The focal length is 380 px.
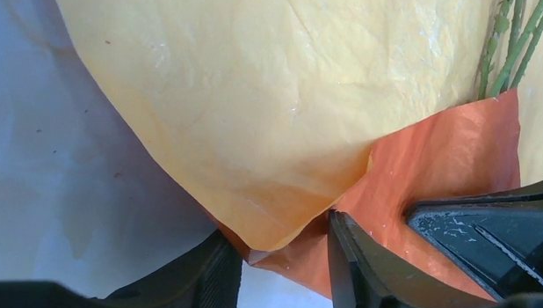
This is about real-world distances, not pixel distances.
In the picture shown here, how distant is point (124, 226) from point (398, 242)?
0.159 meters

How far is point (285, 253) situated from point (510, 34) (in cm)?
23.2

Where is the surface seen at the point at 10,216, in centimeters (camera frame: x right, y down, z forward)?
(-7.3, 1.8, 10.8)

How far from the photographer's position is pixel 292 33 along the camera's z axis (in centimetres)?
15.8

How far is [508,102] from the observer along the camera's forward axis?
249mm

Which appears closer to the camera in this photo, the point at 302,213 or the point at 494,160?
the point at 302,213

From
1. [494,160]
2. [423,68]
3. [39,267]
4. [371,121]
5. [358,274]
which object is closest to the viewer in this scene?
[358,274]

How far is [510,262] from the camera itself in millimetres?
204

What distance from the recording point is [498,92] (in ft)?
0.827

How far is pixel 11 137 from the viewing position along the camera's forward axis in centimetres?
10.7

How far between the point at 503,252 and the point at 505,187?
73 mm

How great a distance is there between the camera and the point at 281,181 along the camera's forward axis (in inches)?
6.41

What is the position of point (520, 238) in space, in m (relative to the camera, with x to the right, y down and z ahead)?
(0.137, 0.046, 0.199)

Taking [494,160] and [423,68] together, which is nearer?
[423,68]

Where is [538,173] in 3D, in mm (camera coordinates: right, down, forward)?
(256, 19, 350)

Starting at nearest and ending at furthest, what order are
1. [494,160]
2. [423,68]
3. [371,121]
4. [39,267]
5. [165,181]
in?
[39,267], [165,181], [371,121], [423,68], [494,160]

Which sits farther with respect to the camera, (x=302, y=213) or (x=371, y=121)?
(x=371, y=121)

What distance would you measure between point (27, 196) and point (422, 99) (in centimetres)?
19.3

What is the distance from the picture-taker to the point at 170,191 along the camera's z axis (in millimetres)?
135

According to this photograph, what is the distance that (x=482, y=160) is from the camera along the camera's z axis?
24.2 cm

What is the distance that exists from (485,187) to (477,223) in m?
0.054

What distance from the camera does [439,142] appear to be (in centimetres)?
23.0

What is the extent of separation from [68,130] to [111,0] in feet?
0.134
